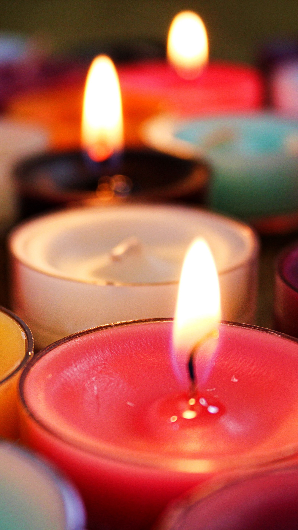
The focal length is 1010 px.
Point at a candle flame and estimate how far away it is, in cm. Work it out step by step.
Location: (196, 304)
Opposite edges: (187, 377), (204, 240)
Span in the image = √((204 − 187)² + (377 − 240)²) = 138 px
True span ≈ 1.8 cm
Depth = focal length × true span ÷ span in the image = 1010 × 1.8 ÷ 138 = 13.2 cm
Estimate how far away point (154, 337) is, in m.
0.13
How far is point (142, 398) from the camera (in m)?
0.13
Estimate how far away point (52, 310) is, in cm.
14.7
